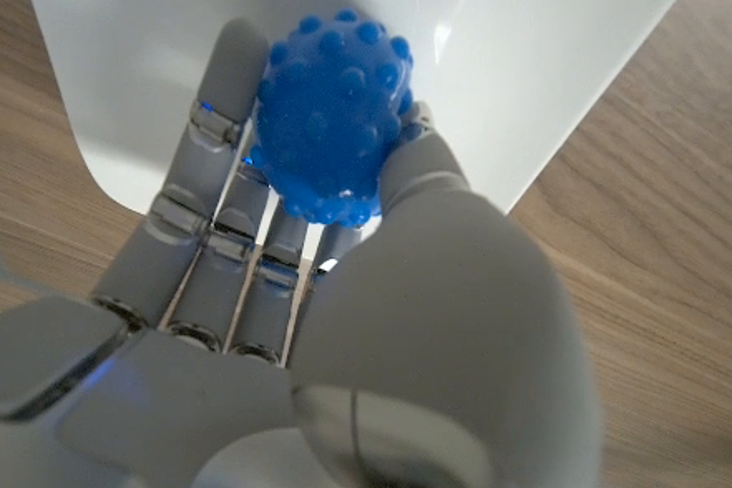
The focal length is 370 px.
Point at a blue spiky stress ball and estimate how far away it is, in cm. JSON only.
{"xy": [334, 88], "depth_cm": 10.2}
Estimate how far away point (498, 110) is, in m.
0.145
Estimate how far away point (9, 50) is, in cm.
17.4
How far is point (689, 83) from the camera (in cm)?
13.9
